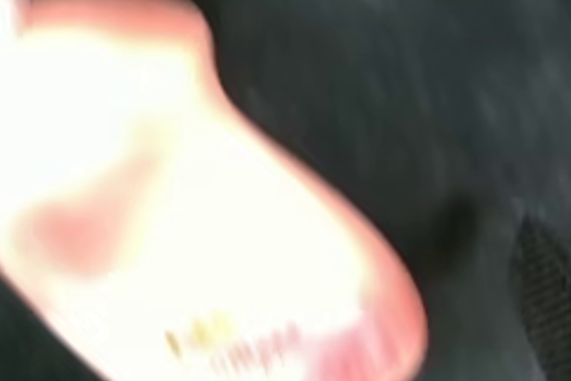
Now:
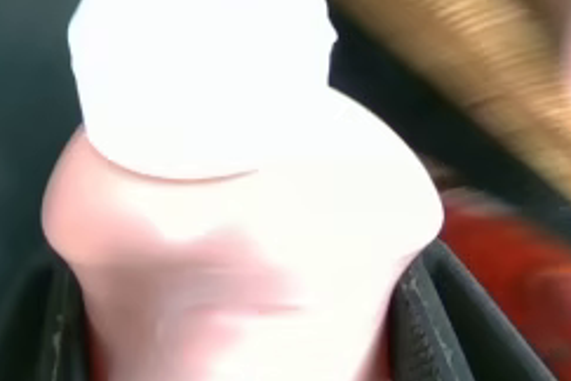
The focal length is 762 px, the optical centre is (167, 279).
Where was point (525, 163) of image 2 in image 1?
out of view
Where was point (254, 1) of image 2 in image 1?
moved
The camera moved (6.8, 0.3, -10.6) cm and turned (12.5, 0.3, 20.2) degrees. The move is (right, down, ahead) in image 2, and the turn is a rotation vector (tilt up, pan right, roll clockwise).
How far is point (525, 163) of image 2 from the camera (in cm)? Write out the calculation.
Same point in image 1: out of view, so can't triangulate
Estimated depth ~ 28.3 cm
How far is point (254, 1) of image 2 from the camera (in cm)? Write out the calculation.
Same point in image 1: it moved, so can't triangulate
Estimated depth ~ 8.5 cm
